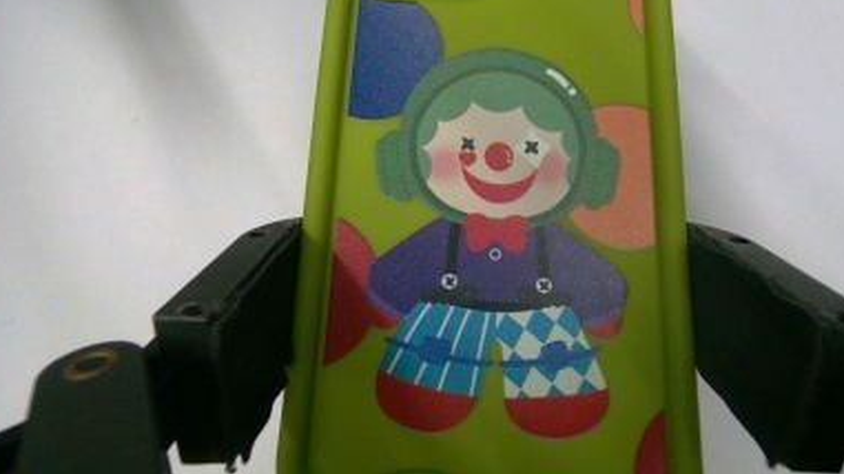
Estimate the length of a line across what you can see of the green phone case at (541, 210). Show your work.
Physical size ≈ 6.5 cm
Edge pixels: (304, 210), (681, 210)
Size in the image = 681 − 304 = 377 px
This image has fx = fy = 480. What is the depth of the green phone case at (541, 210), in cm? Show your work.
Depth = focal length × physical size ÷ size in the image = 480 × 6.5 ÷ 377 = 8.3 cm
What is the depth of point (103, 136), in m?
0.180
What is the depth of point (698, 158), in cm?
16.4
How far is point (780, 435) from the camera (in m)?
0.064
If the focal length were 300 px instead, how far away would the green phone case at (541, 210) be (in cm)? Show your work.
Depth = focal length × physical size ÷ size in the image = 300 × 6.5 ÷ 377 = 5.2 cm
